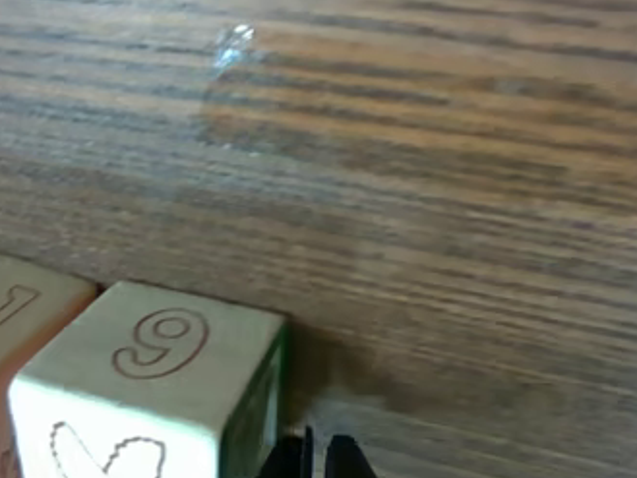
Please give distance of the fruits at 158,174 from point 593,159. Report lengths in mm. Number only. fruits not found
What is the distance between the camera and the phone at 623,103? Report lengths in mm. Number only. not in this picture
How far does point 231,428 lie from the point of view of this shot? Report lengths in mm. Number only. 83
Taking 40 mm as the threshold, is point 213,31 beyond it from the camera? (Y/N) Y
